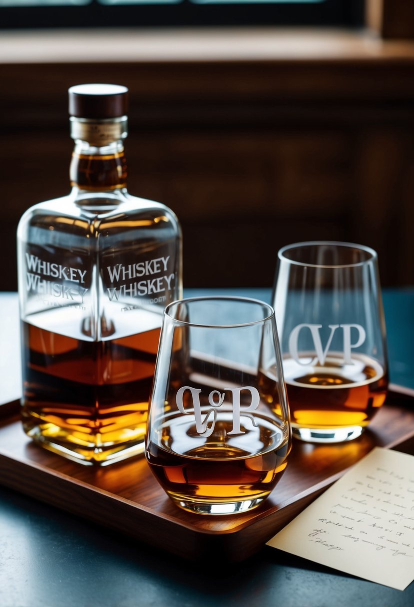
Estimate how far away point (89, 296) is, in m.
0.814
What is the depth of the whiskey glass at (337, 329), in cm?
85.0
